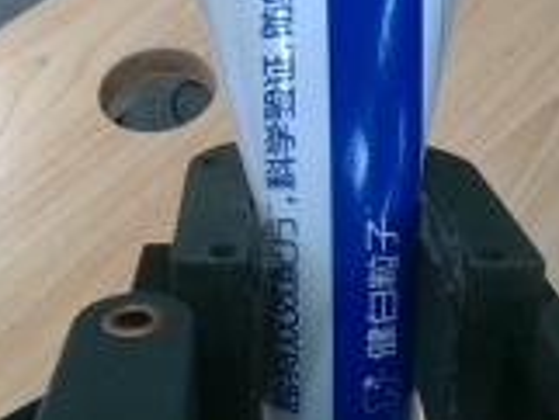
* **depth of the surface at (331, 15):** 85 millimeters
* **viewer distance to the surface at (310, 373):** 88 millimeters
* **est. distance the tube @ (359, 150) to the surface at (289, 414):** 32 millimeters
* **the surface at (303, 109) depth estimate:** 87 millimeters
